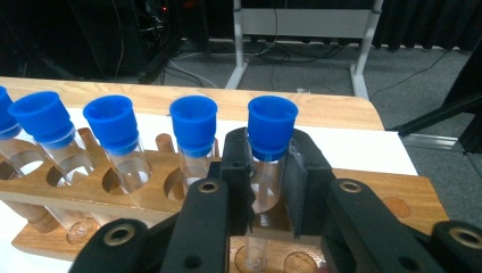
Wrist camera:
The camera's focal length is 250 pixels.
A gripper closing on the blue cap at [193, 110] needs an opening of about 0.6 in.
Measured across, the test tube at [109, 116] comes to 0.5 in.
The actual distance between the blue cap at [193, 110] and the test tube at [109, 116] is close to 1.2 in.
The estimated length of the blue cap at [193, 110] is 0.9 in.
